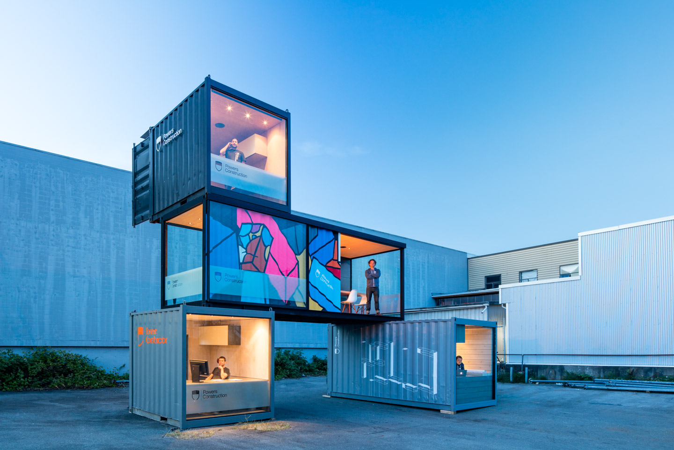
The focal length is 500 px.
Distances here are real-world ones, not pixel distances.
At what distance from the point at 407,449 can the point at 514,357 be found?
680 inches

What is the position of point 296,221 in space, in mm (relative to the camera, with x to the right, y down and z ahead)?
(-1075, -81, 13156)

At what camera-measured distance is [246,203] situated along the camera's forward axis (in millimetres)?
12016

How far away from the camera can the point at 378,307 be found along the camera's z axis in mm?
15742

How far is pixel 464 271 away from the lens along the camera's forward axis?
3750 cm

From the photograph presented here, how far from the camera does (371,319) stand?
50.6 ft

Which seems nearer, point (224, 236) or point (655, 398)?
point (224, 236)

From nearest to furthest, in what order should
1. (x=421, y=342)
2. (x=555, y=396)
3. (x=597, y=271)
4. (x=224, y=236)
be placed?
(x=224, y=236), (x=421, y=342), (x=555, y=396), (x=597, y=271)

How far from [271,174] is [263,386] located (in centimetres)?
530

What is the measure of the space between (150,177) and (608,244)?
1880cm

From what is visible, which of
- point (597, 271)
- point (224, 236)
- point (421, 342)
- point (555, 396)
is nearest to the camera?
point (224, 236)

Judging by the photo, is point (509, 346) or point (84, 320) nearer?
point (84, 320)

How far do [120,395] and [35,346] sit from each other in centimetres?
433

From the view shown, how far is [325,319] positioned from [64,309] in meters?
10.7

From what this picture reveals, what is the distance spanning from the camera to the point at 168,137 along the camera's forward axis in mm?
13258

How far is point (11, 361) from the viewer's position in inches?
663

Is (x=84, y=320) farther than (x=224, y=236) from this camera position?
Yes

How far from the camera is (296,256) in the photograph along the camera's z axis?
42.7ft

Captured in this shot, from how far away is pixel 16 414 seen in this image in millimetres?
11570

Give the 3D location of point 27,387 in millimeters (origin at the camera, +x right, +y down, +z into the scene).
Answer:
(-10402, 5473, 16672)

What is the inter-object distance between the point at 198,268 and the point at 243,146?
133 inches

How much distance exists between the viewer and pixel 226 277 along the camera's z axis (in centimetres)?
1140

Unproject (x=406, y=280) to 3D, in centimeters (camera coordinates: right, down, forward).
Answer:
(450, 361, 3228)
